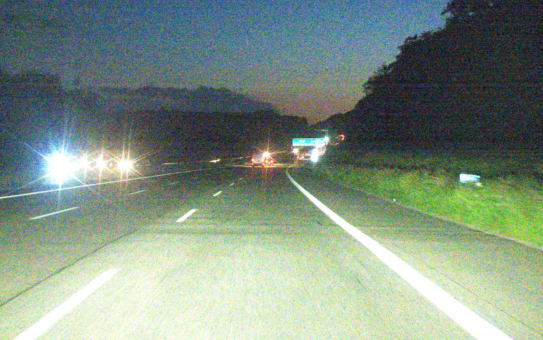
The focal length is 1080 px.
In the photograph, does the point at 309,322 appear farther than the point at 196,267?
No

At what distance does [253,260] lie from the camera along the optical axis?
1615 cm

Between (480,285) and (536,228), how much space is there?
7.53 meters

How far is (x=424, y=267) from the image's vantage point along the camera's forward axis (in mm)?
15615

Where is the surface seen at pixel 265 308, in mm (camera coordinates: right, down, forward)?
(-65, 1413, 11105)

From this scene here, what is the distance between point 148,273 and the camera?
14.2m

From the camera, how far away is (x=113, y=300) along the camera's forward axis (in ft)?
37.6

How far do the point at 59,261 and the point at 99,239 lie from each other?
4142mm

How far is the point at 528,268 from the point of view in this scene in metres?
15.7

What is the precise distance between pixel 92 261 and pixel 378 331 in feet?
23.1

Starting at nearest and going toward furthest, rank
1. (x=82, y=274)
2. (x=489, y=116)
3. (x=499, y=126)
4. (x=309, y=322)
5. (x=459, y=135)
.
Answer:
(x=309, y=322), (x=82, y=274), (x=499, y=126), (x=489, y=116), (x=459, y=135)

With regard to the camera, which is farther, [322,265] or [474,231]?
[474,231]

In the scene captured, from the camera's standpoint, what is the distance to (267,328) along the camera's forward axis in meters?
9.79

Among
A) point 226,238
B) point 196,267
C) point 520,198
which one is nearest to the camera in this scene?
point 196,267

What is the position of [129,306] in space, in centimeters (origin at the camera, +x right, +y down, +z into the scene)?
(-146, 139, 1112)

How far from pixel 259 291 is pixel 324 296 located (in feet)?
2.83

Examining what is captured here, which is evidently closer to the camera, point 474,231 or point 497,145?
point 474,231

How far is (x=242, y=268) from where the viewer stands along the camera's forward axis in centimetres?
1498

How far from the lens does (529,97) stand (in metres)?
44.0

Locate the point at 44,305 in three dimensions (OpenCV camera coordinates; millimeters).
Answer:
(-2368, 1402, 11231)

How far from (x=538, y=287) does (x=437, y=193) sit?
20.7 meters

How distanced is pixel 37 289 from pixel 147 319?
274 cm

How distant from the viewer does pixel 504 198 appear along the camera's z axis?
24906 millimetres
